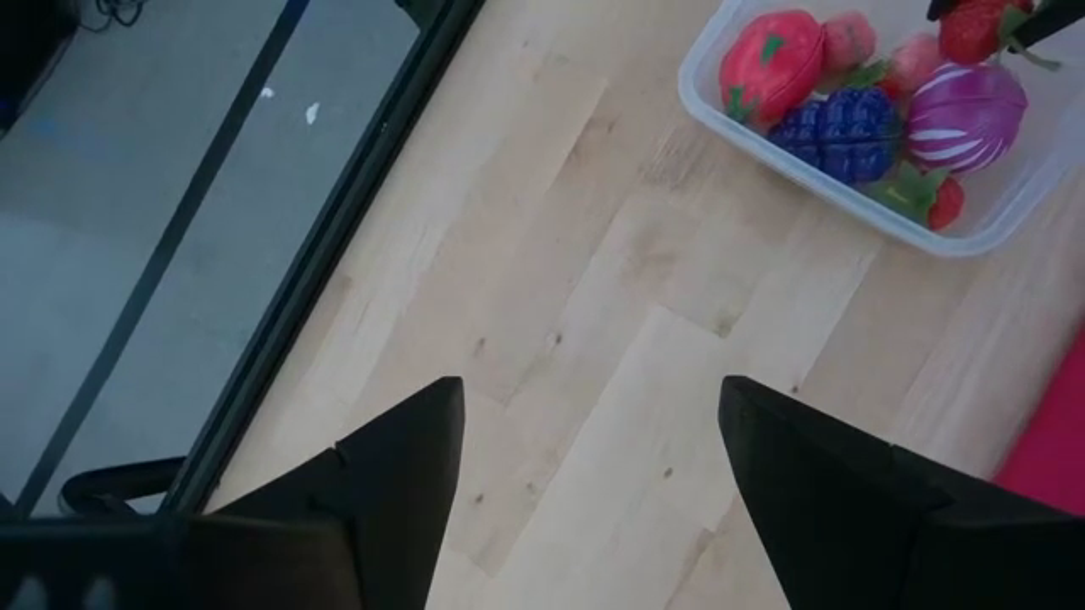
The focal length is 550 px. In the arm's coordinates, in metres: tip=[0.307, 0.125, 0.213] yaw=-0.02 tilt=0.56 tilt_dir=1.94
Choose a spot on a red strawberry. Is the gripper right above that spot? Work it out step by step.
Red strawberry: at (970, 39)
Going straight down, the gripper lands at: (655, 404)
Error right in the image ≈ 0.141 m
Error up in the image ≈ 0.150 m
Image right, in the arm's axes = (cos(yaw), sin(yaw)) = (cos(-0.02), sin(-0.02)) = (1.000, -0.020)
Image up, in the arm's axes = (-sin(yaw), cos(yaw)) = (0.020, 1.000)
Move = error right × image right + error up × image up = 0.141 × (1.000, -0.020) + 0.150 × (0.020, 1.000) = (0.144, 0.147) m
Target = tip + move = (0.307, 0.125) + (0.144, 0.147) = (0.451, 0.272) m
Length of the move = √(0.144² + 0.147²) = 0.206 m
Lined up (within 0.02 m)? 0.206 ≥ 0.02, so no
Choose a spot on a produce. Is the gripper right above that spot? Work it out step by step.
Produce: at (967, 112)
Going straight down, the gripper lands at: (655, 404)
Error right in the image ≈ 0.151 m
Error up in the image ≈ 0.133 m
Image right, in the arm's axes = (cos(yaw), sin(yaw)) = (cos(-0.02), sin(-0.02)) = (1.000, -0.020)
Image up, in the arm's axes = (-sin(yaw), cos(yaw)) = (0.020, 1.000)
Move = error right × image right + error up × image up = 0.151 × (1.000, -0.020) + 0.133 × (0.020, 1.000) = (0.154, 0.130) m
Target = tip + move = (0.307, 0.125) + (0.154, 0.130) = (0.461, 0.255) m
Length of the move = √(0.154² + 0.130²) = 0.202 m
Lined up (within 0.02 m)? 0.202 ≥ 0.02, so no
